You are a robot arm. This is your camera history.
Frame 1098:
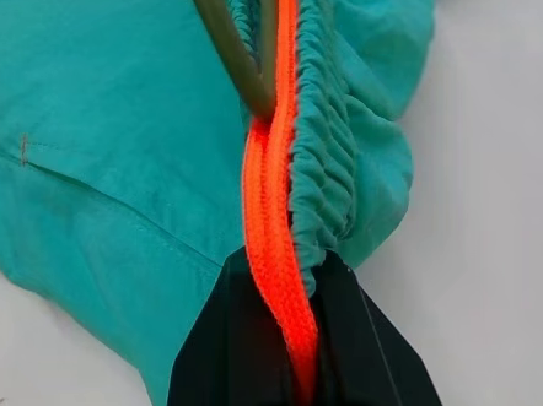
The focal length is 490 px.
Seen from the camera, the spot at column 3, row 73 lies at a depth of eighteen centimetres.
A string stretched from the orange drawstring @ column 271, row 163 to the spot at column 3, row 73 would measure sixteen centimetres.
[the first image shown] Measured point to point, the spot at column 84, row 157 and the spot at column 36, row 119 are three centimetres apart.
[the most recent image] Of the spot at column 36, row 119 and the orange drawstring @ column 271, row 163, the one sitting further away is the spot at column 36, row 119.
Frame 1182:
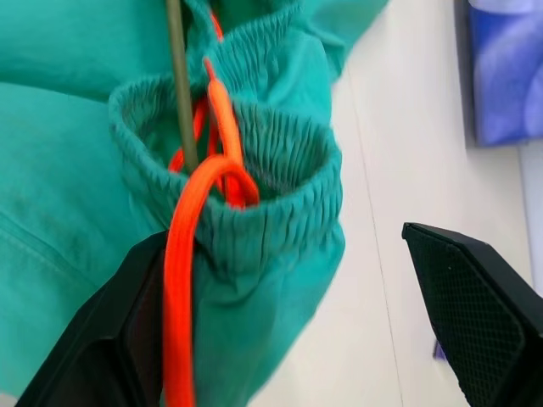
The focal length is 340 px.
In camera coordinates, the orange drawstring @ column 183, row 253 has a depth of seven centimetres.
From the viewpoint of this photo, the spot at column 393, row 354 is thirty-six centimetres away.
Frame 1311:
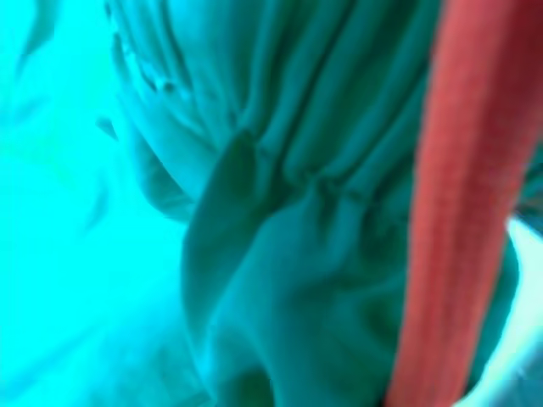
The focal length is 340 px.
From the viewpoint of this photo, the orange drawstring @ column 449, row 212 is twelve centimetres away.
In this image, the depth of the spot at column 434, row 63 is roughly eleven centimetres.
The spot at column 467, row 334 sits thirteen centimetres from the camera.
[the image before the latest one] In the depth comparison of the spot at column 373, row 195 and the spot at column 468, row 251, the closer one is the spot at column 468, row 251.
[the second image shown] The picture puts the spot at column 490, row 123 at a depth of forty centimetres.
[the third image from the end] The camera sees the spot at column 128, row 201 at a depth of fifteen centimetres.
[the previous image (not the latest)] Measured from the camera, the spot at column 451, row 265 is eight centimetres away.
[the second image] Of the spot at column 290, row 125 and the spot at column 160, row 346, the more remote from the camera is the spot at column 290, row 125.
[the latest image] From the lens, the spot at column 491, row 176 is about twelve centimetres away.
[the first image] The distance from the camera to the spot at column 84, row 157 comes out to sixteen centimetres.
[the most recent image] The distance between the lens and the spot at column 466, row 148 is eleven centimetres.
